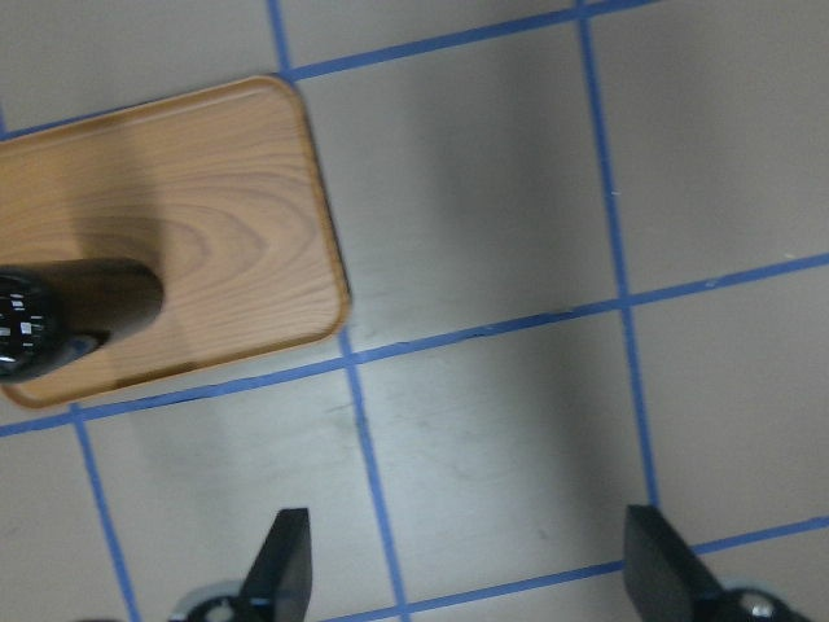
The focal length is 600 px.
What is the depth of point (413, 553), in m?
0.545
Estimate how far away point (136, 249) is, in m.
0.507
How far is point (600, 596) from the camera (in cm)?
55.4
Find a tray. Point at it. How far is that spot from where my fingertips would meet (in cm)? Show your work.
Where the fingertips would meet: pixel (464, 528), depth ≈ 16.0 cm
Tray: pixel (193, 220), depth ≈ 50.5 cm
Ahead = object depth − fingertip depth = 50.5 − 16.0 = 34.5 cm
Right of the fingertips ≈ -20.3 cm
Down from the fingertips ≈ -13.4 cm
Straight-line distance = √(ahead² + right² + down²) = √(34.5² + (-20.3)² + (-13.4)²) = 42.2 cm
